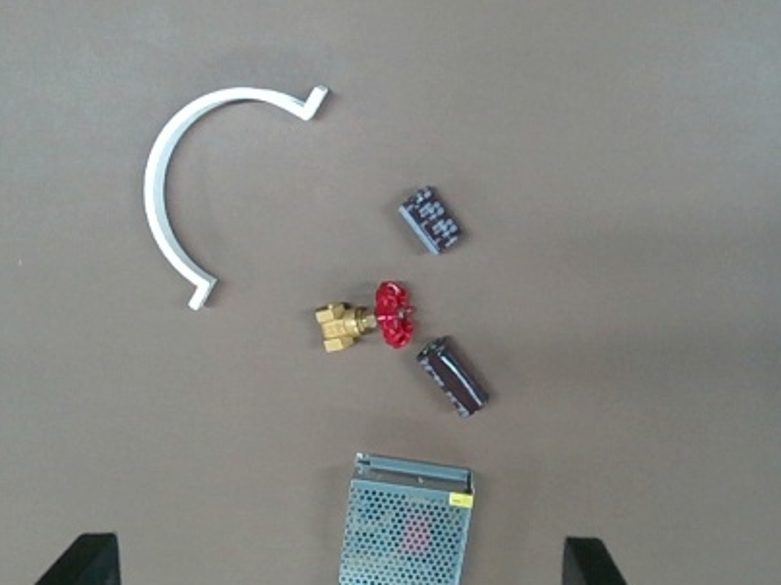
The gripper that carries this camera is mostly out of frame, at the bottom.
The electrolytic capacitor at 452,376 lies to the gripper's right.
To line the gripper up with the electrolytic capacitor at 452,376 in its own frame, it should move 2.4 inches to the right and 1.6 inches down.
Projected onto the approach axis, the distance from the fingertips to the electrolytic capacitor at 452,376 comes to 16.8 inches.
